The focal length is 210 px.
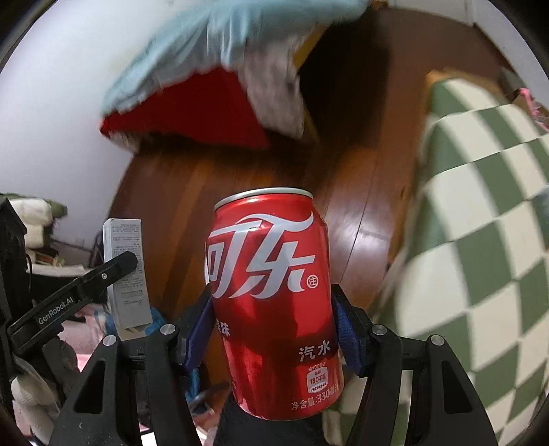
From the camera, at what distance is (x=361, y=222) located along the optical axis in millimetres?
620

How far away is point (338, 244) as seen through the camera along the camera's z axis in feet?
2.082

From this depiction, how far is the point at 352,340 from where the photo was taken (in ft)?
0.246

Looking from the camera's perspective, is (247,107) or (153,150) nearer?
(247,107)

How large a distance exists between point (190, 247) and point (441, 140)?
3.053 feet

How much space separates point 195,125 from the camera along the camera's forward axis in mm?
759

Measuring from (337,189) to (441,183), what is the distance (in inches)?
20.32

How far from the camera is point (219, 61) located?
0.369 meters

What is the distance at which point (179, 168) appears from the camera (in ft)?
3.610

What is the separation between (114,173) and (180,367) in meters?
1.856

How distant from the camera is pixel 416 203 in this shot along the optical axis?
241mm

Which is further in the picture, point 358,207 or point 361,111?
point 361,111

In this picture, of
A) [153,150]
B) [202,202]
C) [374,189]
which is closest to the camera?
[374,189]

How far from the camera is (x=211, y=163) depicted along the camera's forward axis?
3.229 ft

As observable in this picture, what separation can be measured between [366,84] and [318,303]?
104.9 cm

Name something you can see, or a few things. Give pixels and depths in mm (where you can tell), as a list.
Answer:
- carton [130,297]
- red cola can [271,298]: 82 mm

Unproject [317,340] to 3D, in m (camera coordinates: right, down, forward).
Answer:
(0.019, 0.047, 0.083)

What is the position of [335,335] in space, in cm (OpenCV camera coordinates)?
(3.0, 5.0, 9.2)
